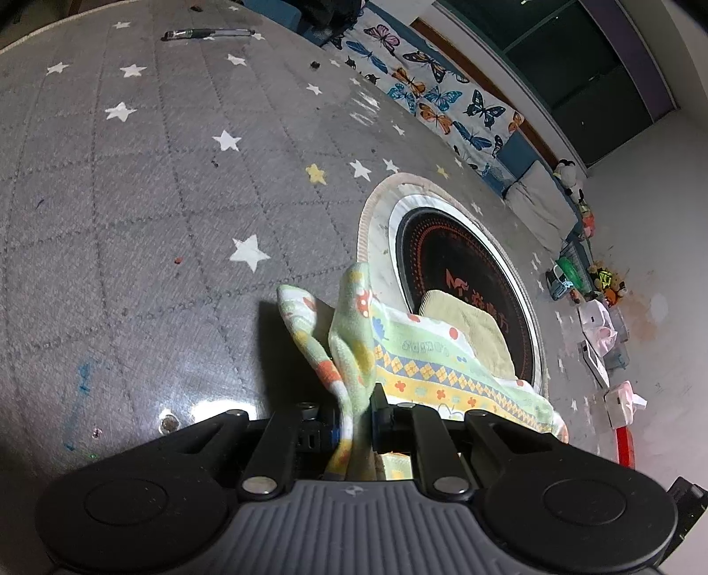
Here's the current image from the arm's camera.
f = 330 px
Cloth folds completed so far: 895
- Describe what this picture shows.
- A black gripper is at a colourful patterned cloth on a grey table covering printed with stars, with a dark round mat behind it and assorted items along the wall.
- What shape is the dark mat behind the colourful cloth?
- Round
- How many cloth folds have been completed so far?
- 895 folds
- what depth is the patterned cloth at (424,367) at
- 0.19 metres
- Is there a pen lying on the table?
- Yes, a pen is lying near the far left side of the table.
- Length of the straight line joining the grey star-print table cover at (132,199) and the patterned cloth at (424,367)?
- 0.19 metres
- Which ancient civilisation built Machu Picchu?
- The Inca
